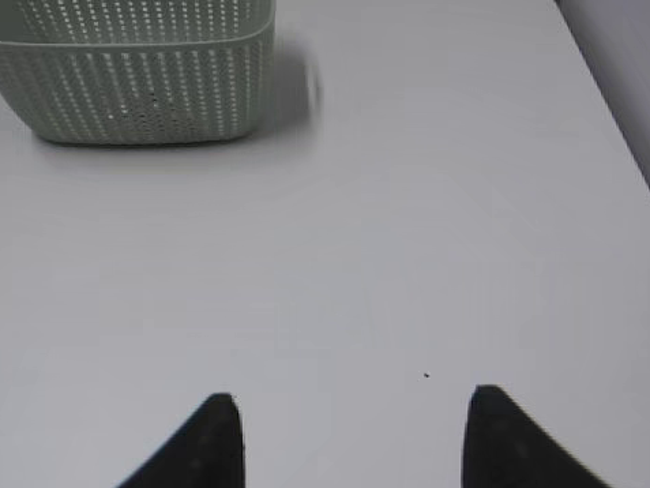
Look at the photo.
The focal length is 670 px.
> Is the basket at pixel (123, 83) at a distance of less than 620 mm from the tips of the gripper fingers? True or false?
True
